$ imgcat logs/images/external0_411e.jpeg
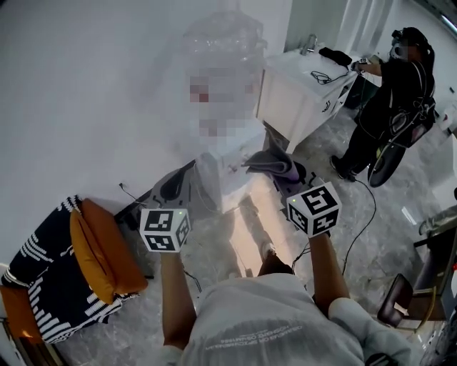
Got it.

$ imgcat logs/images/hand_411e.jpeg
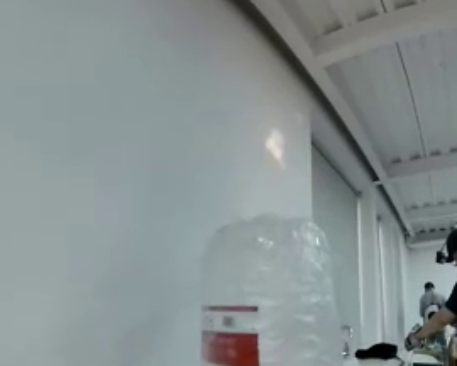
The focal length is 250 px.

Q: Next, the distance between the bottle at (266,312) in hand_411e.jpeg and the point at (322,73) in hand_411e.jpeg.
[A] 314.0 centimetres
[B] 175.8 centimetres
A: [B] 175.8 centimetres
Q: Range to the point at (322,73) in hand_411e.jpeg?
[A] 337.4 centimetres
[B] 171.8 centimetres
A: [B] 171.8 centimetres
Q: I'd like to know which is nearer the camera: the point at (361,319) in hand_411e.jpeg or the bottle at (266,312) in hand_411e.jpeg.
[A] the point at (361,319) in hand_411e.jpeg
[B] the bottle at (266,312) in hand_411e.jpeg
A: [B] the bottle at (266,312) in hand_411e.jpeg
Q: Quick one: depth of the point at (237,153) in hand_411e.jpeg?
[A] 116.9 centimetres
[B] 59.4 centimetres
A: [A] 116.9 centimetres
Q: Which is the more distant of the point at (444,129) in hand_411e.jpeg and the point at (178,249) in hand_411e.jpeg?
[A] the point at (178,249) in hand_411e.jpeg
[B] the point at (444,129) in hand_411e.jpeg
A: [B] the point at (444,129) in hand_411e.jpeg
